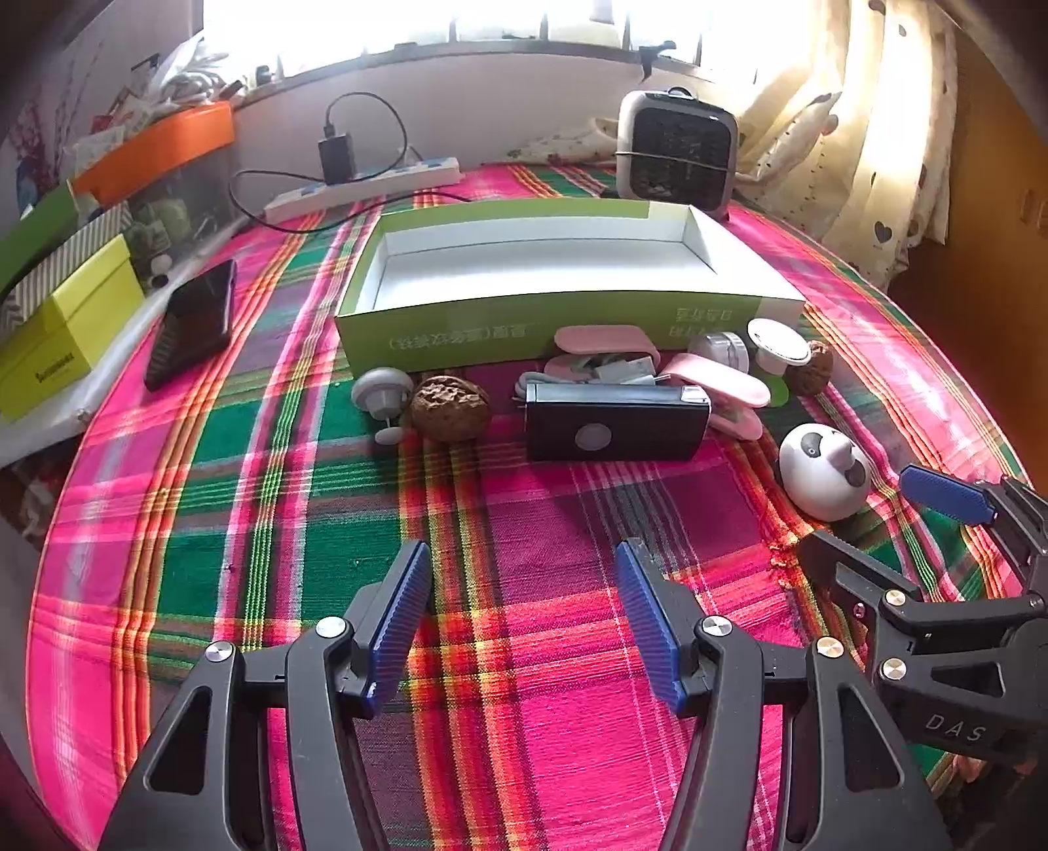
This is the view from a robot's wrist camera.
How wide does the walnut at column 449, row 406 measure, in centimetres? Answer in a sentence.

Width-wise, the walnut at column 449, row 406 comes in at 3.0 centimetres.

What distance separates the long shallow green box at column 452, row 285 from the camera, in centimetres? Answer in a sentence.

The range from the camera to the long shallow green box at column 452, row 285 is 22.9 centimetres.

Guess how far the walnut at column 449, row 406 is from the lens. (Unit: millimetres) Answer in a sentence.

Relative to the camera, the walnut at column 449, row 406 sits at a depth of 141 millimetres.

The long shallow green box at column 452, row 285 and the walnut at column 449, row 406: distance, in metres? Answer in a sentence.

The vector from the long shallow green box at column 452, row 285 to the walnut at column 449, row 406 has a length of 0.123 metres.

